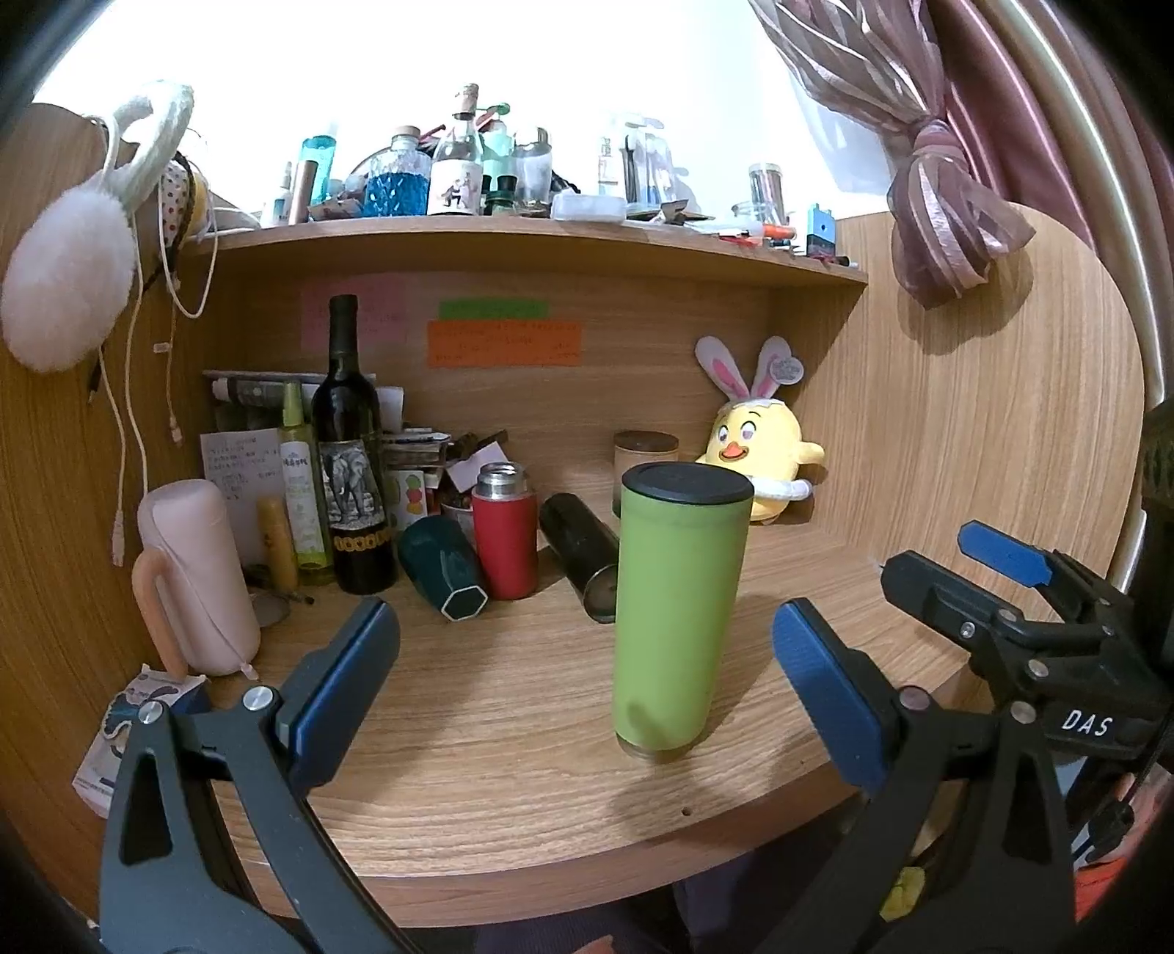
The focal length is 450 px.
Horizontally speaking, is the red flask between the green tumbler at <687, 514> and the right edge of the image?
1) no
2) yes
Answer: 1)
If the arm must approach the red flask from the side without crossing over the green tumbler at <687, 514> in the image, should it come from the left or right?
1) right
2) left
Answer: 2)
